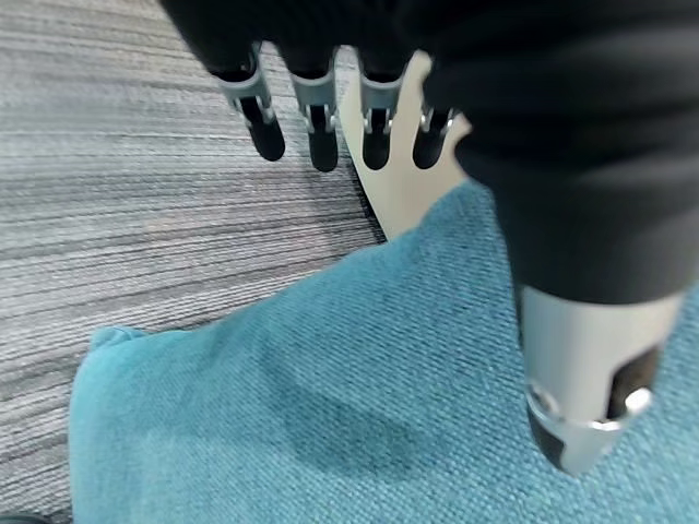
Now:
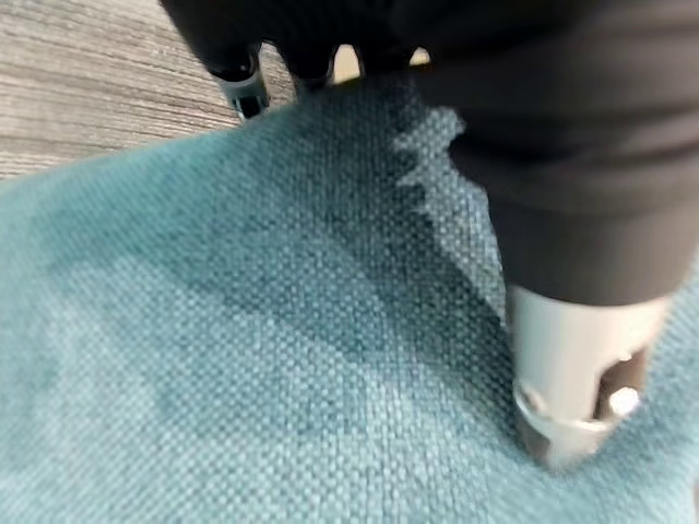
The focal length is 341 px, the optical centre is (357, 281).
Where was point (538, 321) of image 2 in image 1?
on the gripper
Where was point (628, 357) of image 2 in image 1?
on the gripper
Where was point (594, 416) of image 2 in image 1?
on the gripper
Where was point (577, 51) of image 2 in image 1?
on the gripper
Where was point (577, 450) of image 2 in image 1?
on the gripper
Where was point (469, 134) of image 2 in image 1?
on the gripper
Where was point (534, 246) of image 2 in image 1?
on the gripper
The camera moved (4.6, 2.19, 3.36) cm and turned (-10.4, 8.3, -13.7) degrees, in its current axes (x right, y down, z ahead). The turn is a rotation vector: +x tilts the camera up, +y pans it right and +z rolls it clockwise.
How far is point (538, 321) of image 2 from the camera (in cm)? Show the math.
Same point in image 1: it moves with the camera, so can't triangulate
Estimated depth: about 6.9 cm
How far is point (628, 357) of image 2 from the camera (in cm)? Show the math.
Same point in image 1: it moves with the camera, so can't triangulate
Estimated depth: about 6.6 cm
